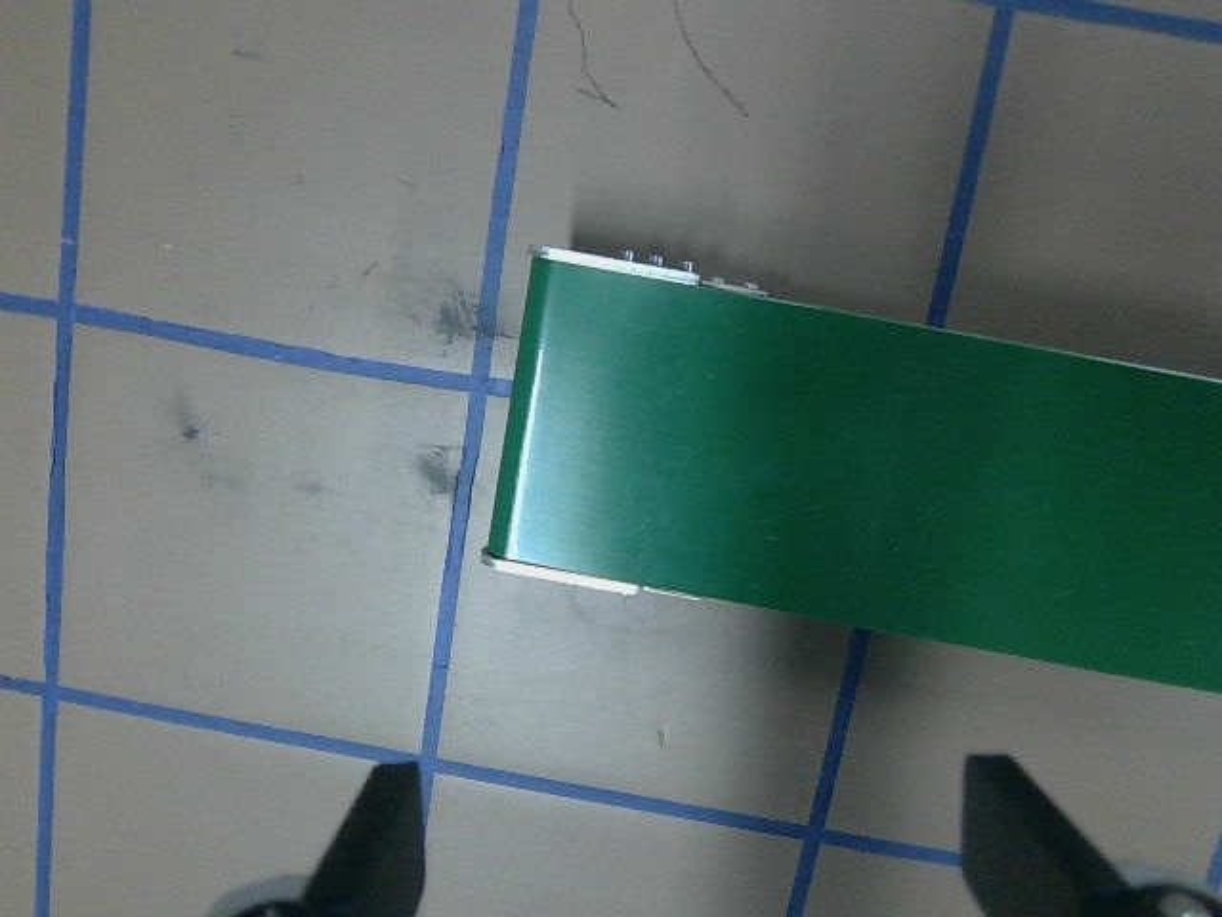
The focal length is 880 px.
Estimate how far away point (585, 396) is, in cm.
42.3
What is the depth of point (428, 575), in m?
0.518
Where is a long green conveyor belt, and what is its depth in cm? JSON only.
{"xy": [850, 469], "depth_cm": 42.0}
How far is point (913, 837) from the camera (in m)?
0.530
